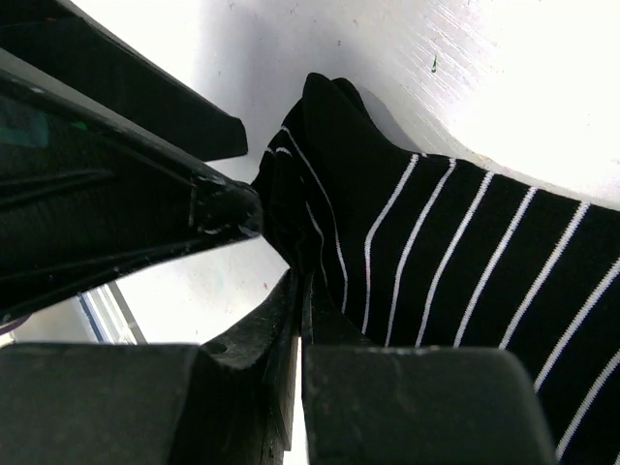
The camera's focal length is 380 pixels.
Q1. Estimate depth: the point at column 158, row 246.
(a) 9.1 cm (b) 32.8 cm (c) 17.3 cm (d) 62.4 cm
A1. a

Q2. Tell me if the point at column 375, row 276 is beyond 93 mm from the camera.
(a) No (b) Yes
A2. b

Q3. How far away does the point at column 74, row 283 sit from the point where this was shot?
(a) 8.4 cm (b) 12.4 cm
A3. a

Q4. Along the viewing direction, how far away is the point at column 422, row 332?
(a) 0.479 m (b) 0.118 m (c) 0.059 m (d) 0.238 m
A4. b

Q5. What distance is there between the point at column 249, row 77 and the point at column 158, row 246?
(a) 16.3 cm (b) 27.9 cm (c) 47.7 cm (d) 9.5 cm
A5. d

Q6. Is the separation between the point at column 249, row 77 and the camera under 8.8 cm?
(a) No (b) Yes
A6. a

